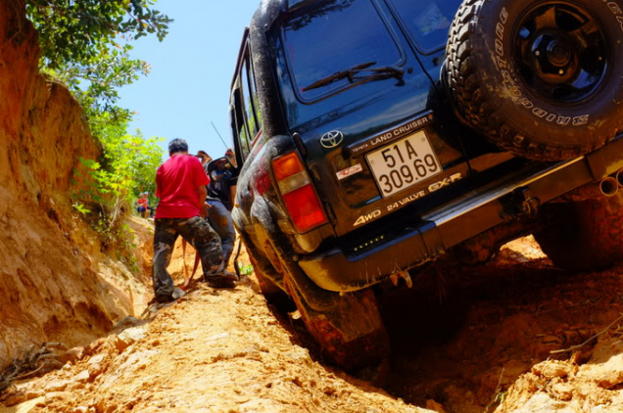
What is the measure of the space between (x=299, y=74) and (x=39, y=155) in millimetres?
5834

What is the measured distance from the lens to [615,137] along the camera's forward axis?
2948 mm

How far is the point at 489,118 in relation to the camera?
2.66 meters

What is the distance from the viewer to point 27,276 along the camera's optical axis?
525 cm

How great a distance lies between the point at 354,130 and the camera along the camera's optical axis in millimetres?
2932

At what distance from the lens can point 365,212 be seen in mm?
2950

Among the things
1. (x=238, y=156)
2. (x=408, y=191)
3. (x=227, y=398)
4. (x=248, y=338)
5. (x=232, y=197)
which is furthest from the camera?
(x=232, y=197)

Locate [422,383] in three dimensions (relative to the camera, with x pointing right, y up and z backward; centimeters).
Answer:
(63, -101, -335)

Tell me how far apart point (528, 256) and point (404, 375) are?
2295mm

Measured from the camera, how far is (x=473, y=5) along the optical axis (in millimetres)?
2665

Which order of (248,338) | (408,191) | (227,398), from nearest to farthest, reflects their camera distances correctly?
1. (227,398)
2. (408,191)
3. (248,338)

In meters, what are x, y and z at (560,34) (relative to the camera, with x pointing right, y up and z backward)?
(1.18, 0.81, -2.80)

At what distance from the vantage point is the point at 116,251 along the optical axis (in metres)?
9.88

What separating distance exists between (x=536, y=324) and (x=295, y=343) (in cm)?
153

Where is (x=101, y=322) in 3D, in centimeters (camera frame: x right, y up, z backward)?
(-224, -124, -634)

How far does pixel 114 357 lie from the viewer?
394cm

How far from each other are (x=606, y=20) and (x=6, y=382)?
3.97 metres

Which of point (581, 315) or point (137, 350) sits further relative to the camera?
point (137, 350)

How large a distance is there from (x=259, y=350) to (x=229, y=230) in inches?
191

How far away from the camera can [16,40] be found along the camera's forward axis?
671cm

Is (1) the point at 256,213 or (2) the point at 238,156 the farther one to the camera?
(2) the point at 238,156

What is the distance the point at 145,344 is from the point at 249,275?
4237mm

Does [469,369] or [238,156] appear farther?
[238,156]
